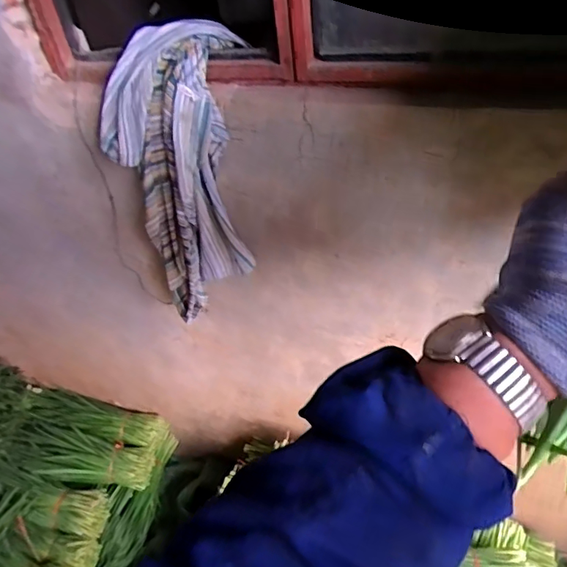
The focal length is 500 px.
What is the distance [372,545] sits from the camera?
0.740ft

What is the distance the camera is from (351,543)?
8.79 inches

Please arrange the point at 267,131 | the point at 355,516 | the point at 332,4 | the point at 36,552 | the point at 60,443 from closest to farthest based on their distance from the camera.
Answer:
the point at 355,516
the point at 332,4
the point at 267,131
the point at 36,552
the point at 60,443

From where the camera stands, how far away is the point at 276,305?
941 millimetres

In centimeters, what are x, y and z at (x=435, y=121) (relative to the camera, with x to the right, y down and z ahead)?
(19.1, -20.4, 62.2)

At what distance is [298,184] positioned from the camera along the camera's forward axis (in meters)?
0.74

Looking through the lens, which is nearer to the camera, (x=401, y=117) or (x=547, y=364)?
(x=547, y=364)

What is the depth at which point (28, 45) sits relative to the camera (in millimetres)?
756

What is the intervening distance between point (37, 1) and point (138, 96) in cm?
21.1

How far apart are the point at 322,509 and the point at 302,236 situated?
61.5 centimetres

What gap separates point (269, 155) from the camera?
28.27 inches

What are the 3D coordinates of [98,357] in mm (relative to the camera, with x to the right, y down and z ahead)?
(-539, 215, 1443)

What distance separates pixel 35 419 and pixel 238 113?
1.13 metres

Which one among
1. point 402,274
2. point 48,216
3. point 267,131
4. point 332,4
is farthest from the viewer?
point 48,216

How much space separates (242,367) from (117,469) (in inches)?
19.47

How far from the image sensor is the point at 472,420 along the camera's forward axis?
0.23 m

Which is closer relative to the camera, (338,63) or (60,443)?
(338,63)

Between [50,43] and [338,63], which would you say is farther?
[50,43]

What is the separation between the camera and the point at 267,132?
2.278 feet

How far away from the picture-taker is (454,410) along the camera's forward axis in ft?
0.76

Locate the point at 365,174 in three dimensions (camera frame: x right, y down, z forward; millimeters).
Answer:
(116, -154, 702)

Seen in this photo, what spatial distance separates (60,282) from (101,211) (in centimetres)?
41.6

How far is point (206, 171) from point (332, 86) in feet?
0.72
